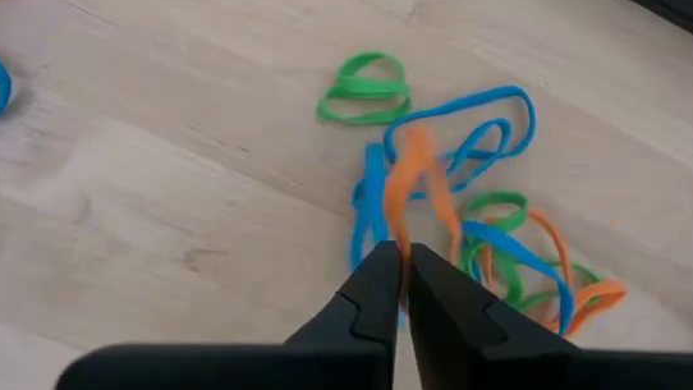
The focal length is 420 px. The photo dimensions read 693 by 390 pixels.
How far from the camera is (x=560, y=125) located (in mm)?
194

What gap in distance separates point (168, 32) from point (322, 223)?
10.6 centimetres

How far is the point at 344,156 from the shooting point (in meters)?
0.187

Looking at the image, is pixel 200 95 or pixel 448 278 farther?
pixel 200 95

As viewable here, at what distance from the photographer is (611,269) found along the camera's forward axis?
7.75 inches

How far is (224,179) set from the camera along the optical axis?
0.183 meters

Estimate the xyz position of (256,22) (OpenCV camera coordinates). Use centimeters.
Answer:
(-4.0, -7.6, 18.3)

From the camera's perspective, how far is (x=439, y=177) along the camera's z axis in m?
0.188

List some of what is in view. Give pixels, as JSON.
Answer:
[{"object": "orange rubber band", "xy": [405, 191]}]

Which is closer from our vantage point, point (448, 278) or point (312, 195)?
point (448, 278)

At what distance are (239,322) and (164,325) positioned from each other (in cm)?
3.1

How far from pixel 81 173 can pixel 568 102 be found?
22.2 centimetres

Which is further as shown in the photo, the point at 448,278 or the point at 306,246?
the point at 306,246

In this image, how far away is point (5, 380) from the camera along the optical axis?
0.579 feet

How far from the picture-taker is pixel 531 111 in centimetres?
18.7

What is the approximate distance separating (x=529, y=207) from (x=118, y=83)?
19.2 centimetres

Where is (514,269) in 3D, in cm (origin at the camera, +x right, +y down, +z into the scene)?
(7.8, 3.4, 18.8)

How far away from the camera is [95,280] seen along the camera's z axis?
0.179 meters
